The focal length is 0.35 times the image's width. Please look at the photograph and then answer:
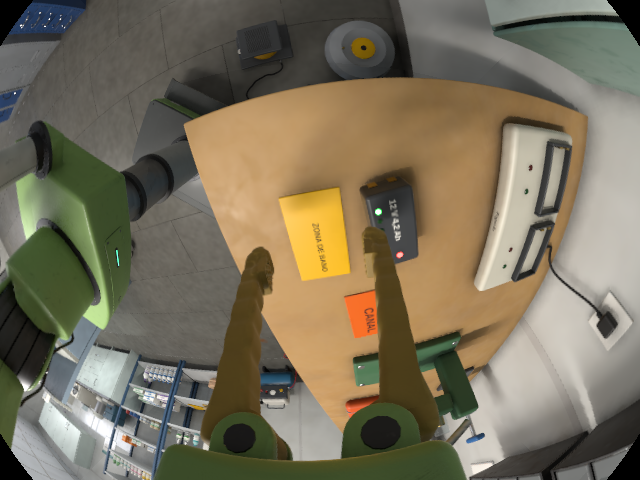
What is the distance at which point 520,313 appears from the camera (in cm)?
39.4

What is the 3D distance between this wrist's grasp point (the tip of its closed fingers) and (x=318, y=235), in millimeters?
66

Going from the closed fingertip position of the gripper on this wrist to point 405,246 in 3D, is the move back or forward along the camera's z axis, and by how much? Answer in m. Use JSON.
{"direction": "forward", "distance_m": 0.042}

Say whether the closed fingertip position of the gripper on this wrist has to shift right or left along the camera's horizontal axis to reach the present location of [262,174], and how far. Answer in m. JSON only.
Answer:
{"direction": "left", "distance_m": 0.051}

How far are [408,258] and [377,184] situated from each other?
8.4 centimetres

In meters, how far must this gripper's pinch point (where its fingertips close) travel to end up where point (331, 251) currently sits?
0.078

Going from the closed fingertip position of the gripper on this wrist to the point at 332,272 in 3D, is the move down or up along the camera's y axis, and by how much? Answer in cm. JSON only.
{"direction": "down", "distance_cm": 2.9}

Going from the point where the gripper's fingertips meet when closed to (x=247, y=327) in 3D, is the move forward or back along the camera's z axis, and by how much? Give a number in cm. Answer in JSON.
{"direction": "back", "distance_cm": 8.5}

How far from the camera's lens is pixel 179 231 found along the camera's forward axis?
1.210m

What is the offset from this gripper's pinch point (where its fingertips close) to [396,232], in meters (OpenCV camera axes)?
(0.075, -0.017, 0.032)

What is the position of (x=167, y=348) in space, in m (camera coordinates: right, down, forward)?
(-1.797, 1.278, 2.015)

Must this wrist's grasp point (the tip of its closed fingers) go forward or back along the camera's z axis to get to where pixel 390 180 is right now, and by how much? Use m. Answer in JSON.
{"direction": "forward", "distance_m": 0.026}

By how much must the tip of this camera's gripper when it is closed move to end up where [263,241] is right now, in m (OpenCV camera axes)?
(-0.059, -0.008, 0.069)

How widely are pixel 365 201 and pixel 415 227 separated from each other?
58mm

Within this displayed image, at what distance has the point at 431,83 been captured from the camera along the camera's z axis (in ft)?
0.512

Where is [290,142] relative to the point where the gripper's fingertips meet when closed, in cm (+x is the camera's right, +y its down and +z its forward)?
(-2.4, -9.6, 1.4)

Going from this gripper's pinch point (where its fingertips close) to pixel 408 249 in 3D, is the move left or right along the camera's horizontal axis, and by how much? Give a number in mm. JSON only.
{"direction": "right", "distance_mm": 93}

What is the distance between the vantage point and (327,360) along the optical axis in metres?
0.396

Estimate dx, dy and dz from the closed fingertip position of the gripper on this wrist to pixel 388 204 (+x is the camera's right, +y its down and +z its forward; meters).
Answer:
(0.063, -0.041, 0.016)

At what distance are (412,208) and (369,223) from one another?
0.143 feet
